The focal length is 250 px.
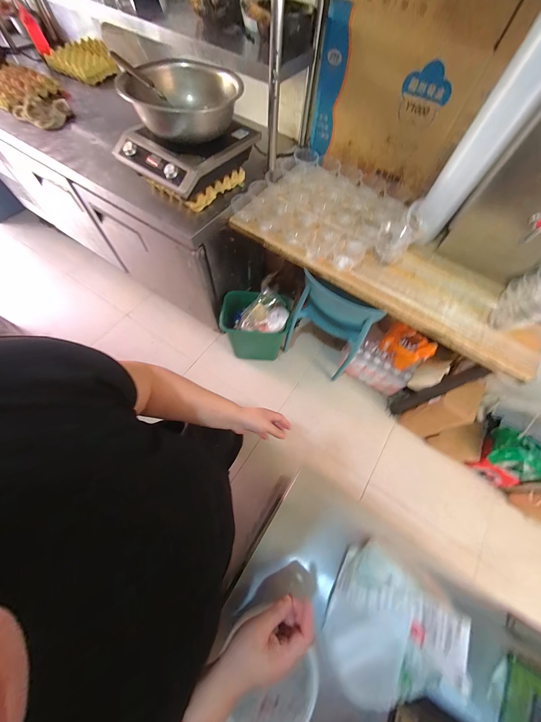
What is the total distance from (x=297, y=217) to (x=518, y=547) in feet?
5.517

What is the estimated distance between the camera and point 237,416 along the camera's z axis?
1.666 ft

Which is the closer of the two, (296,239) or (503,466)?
(296,239)

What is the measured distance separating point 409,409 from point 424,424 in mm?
110

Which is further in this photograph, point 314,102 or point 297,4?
point 314,102

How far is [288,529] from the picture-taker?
668mm

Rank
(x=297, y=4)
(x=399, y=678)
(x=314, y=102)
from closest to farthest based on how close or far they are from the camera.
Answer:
(x=399, y=678), (x=297, y=4), (x=314, y=102)

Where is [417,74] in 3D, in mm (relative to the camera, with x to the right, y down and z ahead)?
(439, -855, 738)

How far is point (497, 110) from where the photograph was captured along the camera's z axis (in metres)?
0.634

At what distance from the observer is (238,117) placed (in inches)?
36.24

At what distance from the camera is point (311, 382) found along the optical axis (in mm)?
1479

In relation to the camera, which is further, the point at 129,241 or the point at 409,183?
the point at 129,241

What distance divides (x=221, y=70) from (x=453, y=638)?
1390 millimetres

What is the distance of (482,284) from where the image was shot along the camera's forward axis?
0.860m

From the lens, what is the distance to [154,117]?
71.5 centimetres

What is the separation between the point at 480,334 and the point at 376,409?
681mm

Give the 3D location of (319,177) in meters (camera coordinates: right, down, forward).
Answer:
(0.202, -0.746, 1.008)

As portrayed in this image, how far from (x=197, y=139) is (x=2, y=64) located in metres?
0.954

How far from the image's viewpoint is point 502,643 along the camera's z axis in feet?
1.521

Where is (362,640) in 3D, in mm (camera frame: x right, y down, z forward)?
(150, 454, 397)

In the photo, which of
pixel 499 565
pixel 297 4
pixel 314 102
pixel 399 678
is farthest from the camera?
pixel 499 565

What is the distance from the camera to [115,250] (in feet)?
4.199

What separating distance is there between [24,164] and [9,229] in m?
0.843
